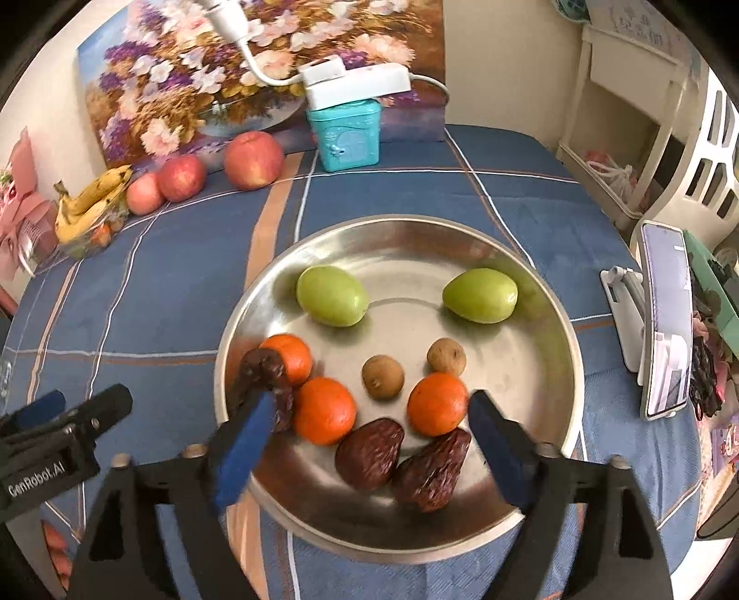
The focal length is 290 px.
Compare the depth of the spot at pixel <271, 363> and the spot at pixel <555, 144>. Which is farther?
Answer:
spot at pixel <555, 144>
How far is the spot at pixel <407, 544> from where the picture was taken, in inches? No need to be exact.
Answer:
4
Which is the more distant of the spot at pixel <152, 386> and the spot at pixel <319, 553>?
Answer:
spot at pixel <152, 386>
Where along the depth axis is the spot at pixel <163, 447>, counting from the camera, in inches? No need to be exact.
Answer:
6
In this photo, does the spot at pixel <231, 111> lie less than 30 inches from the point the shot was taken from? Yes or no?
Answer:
Yes.
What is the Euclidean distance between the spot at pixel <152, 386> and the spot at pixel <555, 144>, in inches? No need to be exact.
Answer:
28
